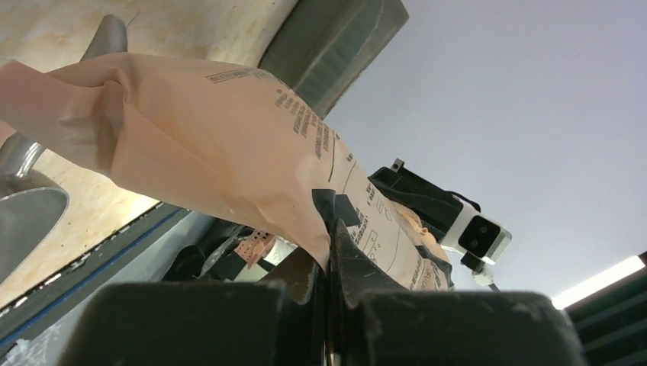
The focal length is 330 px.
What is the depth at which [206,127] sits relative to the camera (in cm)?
11.4

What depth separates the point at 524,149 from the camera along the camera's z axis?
2.624ft

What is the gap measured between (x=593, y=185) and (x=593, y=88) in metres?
0.237

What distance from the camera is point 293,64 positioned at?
42.4 cm

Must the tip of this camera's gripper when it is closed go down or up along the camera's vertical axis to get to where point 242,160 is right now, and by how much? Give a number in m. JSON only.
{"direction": "up", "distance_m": 0.027}

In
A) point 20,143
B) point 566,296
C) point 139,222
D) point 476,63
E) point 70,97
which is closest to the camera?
point 566,296

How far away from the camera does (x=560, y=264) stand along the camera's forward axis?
35.25 inches

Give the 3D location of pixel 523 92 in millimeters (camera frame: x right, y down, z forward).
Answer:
(446, -208, 750)

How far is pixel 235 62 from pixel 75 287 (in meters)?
0.334

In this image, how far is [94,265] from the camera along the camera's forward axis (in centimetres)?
41.4

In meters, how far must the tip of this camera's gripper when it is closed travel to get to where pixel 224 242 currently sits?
0.828

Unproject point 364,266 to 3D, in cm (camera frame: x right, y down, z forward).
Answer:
(1.0, 2.3, 9.1)

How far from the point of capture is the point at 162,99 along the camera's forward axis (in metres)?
0.113

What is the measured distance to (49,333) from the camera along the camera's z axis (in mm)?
31

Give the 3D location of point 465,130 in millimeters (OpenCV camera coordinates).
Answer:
(343, -131, 824)

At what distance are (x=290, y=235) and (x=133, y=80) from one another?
7.8cm

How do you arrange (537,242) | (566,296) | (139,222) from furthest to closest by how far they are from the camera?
1. (537,242)
2. (139,222)
3. (566,296)

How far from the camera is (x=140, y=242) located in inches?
19.38

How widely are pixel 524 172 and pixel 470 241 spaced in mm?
565

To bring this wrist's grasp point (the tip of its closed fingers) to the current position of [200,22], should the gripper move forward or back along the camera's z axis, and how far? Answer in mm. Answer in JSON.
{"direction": "forward", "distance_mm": 114}

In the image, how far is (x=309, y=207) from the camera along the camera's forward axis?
12.2cm

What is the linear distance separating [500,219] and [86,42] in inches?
37.28

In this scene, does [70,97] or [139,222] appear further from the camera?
[139,222]

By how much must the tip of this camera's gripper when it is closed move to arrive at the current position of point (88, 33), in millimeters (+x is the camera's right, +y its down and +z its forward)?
(-135, -103, 34)

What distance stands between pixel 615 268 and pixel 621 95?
0.458 meters

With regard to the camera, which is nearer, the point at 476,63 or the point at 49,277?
the point at 49,277
